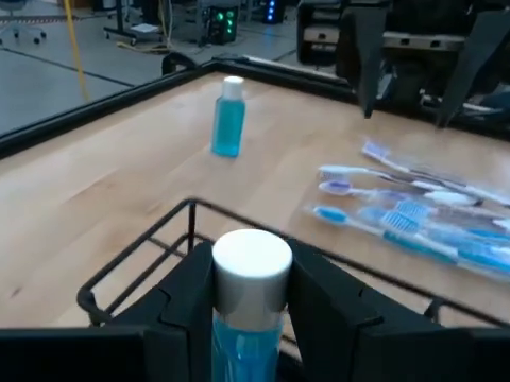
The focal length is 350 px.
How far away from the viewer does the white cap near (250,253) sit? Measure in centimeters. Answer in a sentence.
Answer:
The white cap near (250,253) has a depth from the camera of 9.6 cm.
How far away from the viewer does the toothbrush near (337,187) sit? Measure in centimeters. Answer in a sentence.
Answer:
The toothbrush near (337,187) has a depth from the camera of 35.9 cm.
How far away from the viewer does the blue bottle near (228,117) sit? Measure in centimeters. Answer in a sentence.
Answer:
The blue bottle near (228,117) has a depth from the camera of 39.1 cm.
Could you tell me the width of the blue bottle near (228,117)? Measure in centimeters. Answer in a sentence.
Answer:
From the image, the width of the blue bottle near (228,117) is estimated at 3.4 cm.
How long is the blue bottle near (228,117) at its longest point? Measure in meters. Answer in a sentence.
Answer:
At full length, the blue bottle near (228,117) measures close to 0.091 m.
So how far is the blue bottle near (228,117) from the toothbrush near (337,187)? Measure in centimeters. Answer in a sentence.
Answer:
The blue bottle near (228,117) and the toothbrush near (337,187) are 14.1 cm apart.
